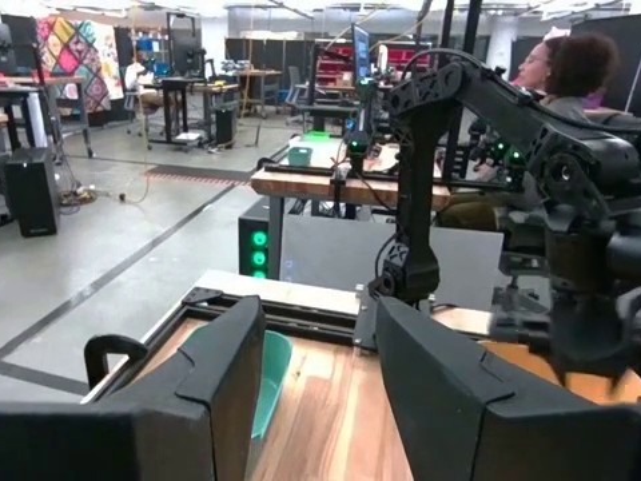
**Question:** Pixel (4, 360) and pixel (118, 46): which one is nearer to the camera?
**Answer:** pixel (4, 360)

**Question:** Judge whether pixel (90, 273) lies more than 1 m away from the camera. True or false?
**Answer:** true

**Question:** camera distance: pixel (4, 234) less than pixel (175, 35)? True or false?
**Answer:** true

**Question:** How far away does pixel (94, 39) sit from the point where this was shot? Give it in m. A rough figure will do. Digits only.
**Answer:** 5.4

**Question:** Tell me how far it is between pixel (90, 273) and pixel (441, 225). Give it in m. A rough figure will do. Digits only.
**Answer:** 2.2

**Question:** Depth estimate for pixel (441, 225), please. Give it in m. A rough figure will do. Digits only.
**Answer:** 1.8

